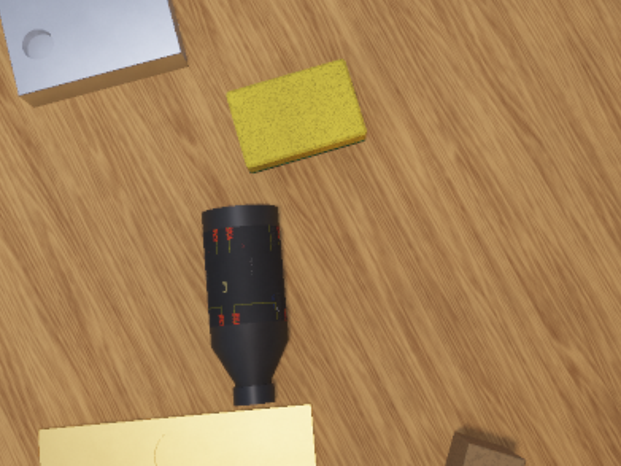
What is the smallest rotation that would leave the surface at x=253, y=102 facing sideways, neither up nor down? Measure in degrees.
90
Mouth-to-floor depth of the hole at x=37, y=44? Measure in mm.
13
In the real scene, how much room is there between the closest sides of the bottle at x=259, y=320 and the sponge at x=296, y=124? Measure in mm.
31
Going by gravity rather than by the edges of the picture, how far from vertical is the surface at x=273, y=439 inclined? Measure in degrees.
90
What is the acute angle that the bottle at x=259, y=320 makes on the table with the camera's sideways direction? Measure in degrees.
85
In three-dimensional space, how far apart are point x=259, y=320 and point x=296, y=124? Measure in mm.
148
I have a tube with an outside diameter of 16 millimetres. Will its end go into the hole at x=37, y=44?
yep
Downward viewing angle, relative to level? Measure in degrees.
84
